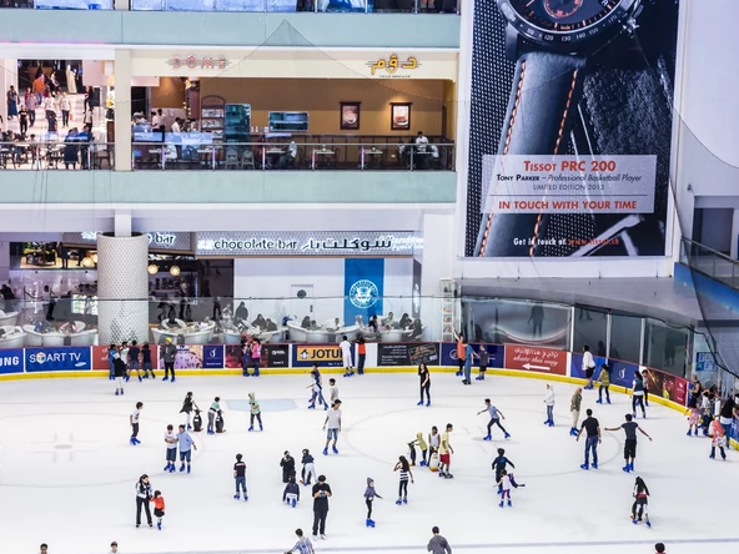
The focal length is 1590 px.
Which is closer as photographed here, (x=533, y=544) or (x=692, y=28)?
(x=533, y=544)

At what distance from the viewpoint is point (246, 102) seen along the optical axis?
46879 millimetres

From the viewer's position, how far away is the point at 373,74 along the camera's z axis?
41.7 metres

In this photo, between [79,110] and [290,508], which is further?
[79,110]

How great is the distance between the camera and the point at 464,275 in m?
43.2

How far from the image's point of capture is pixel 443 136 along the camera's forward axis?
43586 millimetres

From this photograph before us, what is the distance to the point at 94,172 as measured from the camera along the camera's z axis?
39994mm

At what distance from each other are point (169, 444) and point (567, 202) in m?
16.9

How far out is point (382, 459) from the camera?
31.6m

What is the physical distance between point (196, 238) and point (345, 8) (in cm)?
732

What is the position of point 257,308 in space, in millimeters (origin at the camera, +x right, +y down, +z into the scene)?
(-2818, 802, 40041)

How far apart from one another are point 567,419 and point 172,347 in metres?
9.60

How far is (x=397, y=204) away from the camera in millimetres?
41841

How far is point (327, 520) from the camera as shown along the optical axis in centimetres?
2758

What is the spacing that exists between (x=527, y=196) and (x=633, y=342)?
6.59 meters

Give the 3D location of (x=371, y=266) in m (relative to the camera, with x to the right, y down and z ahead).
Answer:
(0.05, -0.29, 43.79)

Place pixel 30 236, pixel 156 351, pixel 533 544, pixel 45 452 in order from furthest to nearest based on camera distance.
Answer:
1. pixel 30 236
2. pixel 156 351
3. pixel 45 452
4. pixel 533 544

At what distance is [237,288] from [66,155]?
247 inches

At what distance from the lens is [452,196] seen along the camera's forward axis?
42377 millimetres

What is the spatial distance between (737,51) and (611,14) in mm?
3919

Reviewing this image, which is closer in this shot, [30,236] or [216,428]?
[216,428]

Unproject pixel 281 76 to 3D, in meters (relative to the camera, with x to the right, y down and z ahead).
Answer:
(-2.35, -5.33, 42.52)

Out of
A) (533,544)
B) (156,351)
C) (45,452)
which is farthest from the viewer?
(156,351)
